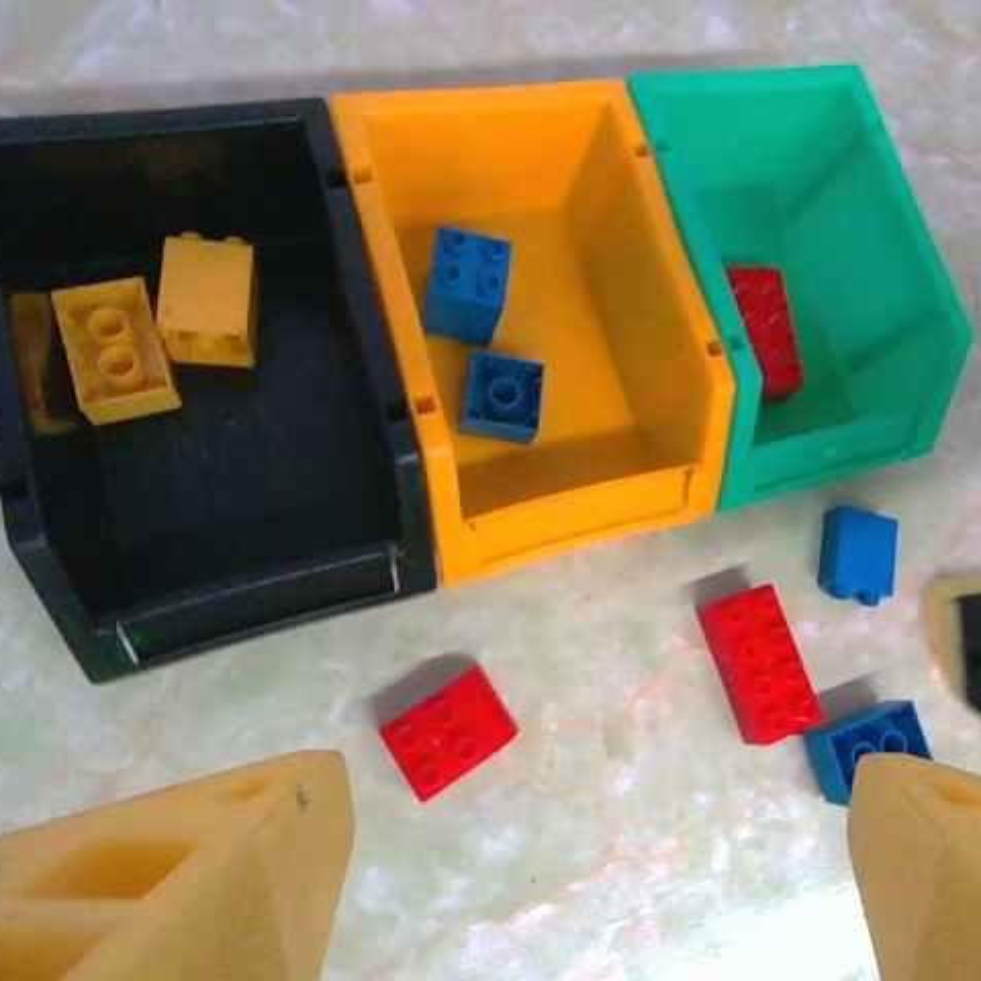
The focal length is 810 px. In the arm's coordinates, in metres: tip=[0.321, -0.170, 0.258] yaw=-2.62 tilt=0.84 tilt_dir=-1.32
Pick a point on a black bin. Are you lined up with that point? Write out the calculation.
Black bin: pixel (234, 516)
Where the gripper would land if lowered vertically: (432, 734)
Gap right in the picture ≈ -0.082 m
Gap up in the picture ≈ 0.082 m
Picture right, in the arm's axes = (cos(yaw), sin(yaw)) = (cos(-2.62), sin(-2.62)) = (-0.867, -0.498)
Picture up, in the arm's axes = (-sin(yaw), cos(yaw)) = (0.498, -0.867)
Move = gap right × picture right + gap up × picture up = -0.082 × (-0.867, -0.498) + 0.082 × (0.498, -0.867) = (0.112, -0.030) m
Target = tip + move = (0.321, -0.170) + (0.112, -0.030) = (0.433, -0.200) m
Length of the move = √(0.112² + (-0.030)²) = 0.116 m
Lined up (within 0.02 m)? 0.116 ≥ 0.02, so no
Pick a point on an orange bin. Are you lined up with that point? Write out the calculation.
Orange bin: pixel (542, 168)
Where the gripper would land if lowered vertically: (432, 734)
Gap right in the picture ≈ 0.029 m
Gap up in the picture ≈ 0.242 m
Picture right, in the arm's axes = (cos(yaw), sin(yaw)) = (cos(-2.62), sin(-2.62)) = (-0.867, -0.498)
Picture up, in the arm's axes = (-sin(yaw), cos(yaw)) = (0.498, -0.867)
Move = gap right × picture right + gap up × picture up = 0.029 × (-0.867, -0.498) + 0.242 × (0.498, -0.867) = (0.095, -0.224) m
Target = tip + move = (0.321, -0.170) + (0.095, -0.224) = (0.416, -0.394) m
Length of the move = √(0.095² + (-0.224)²) = 0.243 m
Lined up (within 0.02 m)? 0.243 ≥ 0.02, so no
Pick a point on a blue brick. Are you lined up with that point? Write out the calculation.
Blue brick: pixel (888, 726)
Where the gripper would land if lowered vertically: (432, 734)
Gap right in the picture ≈ 0.203 m
Gap up in the picture ≈ 0.006 m
Picture right, in the arm's axes = (cos(yaw), sin(yaw)) = (cos(-2.62), sin(-2.62)) = (-0.867, -0.498)
Picture up, in the arm's axes = (-sin(yaw), cos(yaw)) = (0.498, -0.867)
Move = gap right × picture right + gap up × picture up = 0.203 × (-0.867, -0.498) + 0.006 × (0.498, -0.867) = (-0.173, -0.106) m
Target = tip + move = (0.321, -0.170) + (-0.173, -0.106) = (0.148, -0.276) m
Length of the move = √((-0.173)² + (-0.106)²) = 0.203 m
Lined up (within 0.02 m)? 0.203 ≥ 0.02, so no
